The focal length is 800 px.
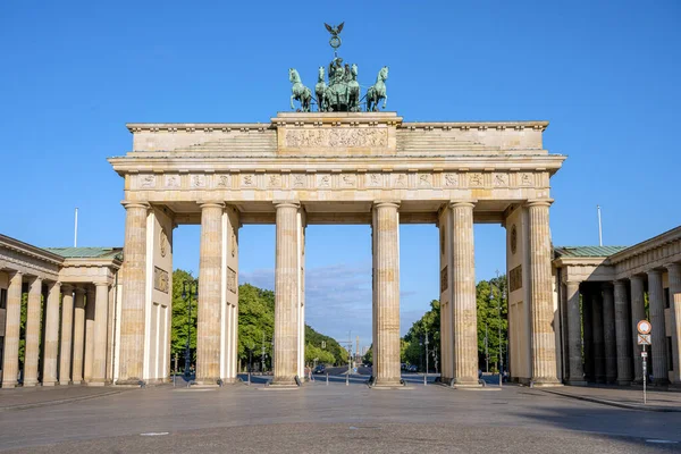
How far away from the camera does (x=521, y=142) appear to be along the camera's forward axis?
53625 millimetres

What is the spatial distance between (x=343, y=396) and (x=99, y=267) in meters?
22.6

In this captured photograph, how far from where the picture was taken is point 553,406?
101 feet

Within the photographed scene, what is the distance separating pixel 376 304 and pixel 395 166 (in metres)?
9.11

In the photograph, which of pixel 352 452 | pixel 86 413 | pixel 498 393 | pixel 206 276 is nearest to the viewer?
pixel 352 452

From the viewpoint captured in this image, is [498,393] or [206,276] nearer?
[498,393]

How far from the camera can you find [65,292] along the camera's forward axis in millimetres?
54812

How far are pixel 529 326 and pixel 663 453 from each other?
123 ft

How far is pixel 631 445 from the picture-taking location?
16.7 metres

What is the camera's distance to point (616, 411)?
27953 millimetres

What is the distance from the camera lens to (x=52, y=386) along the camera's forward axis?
5103cm

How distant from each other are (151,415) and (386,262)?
27.6 meters

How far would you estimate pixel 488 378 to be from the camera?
76000mm

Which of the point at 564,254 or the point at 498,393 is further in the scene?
the point at 564,254

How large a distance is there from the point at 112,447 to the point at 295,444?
12.4 feet

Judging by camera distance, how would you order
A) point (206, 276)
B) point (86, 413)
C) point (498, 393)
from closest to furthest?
point (86, 413), point (498, 393), point (206, 276)

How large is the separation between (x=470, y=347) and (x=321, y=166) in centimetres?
1509

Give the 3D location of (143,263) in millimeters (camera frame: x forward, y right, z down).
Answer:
(52000, -12856, 2408)

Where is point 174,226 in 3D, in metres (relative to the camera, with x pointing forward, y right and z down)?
(59.12, -12.34, -0.04)

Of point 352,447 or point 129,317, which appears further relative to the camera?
point 129,317

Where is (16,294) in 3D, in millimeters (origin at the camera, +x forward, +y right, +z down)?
(47531, -19336, 4030)

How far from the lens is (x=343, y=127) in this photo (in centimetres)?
5306

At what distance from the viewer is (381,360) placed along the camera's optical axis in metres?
50.5
